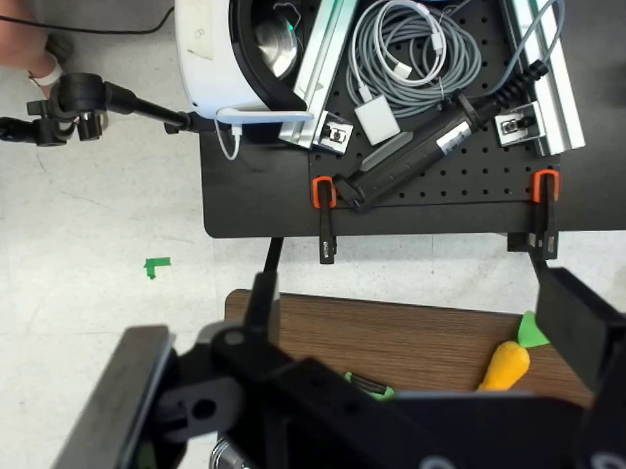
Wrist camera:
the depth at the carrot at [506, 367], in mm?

Around 609 mm.

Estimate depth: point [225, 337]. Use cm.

Around 11.3 cm.

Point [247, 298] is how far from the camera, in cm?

Around 63.9 cm.

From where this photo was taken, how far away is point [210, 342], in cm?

Around 11.3 cm.

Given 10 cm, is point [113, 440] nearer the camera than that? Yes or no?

Yes.

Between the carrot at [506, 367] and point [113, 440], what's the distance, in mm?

Around 613 mm.

